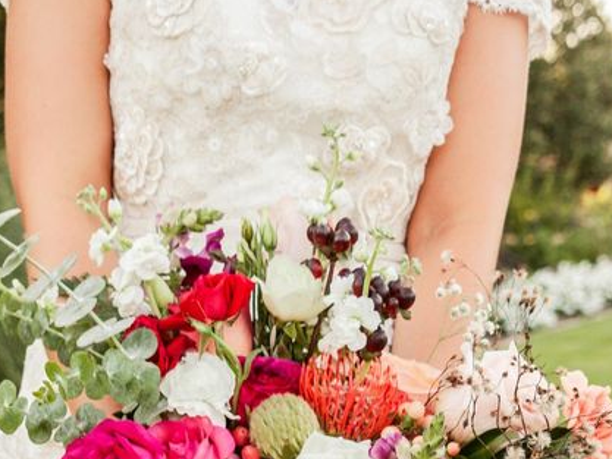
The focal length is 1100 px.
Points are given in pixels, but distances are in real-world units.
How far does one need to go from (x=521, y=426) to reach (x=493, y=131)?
0.86 m

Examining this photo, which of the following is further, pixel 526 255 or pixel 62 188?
pixel 526 255

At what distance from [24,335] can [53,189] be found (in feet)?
2.08

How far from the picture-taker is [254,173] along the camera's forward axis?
1.97 m

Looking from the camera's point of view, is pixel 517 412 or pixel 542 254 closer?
pixel 517 412

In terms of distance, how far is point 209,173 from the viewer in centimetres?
197

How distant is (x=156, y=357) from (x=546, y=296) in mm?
474

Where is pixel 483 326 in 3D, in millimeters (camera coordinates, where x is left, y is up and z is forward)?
(-213, -116, 1322)

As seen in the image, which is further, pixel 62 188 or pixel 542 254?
pixel 542 254

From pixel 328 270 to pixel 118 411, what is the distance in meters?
0.33

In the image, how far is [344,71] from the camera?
1941 mm

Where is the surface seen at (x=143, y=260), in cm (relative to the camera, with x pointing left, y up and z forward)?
(18, -3, 120)

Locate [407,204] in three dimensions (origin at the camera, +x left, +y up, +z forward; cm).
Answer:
(-19, 5, 205)

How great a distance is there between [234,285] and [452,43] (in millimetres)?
929

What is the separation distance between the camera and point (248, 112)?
6.42 ft

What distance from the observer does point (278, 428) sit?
48.0 inches

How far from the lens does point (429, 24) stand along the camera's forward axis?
1926 mm

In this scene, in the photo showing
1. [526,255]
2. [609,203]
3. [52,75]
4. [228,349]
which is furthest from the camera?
[609,203]

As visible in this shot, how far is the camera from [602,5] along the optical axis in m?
22.4

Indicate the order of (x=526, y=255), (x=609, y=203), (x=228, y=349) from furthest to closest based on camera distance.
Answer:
1. (x=609, y=203)
2. (x=526, y=255)
3. (x=228, y=349)

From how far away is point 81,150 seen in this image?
1.88 m

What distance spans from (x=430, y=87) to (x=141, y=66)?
20.2 inches

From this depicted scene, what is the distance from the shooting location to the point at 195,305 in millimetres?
1203
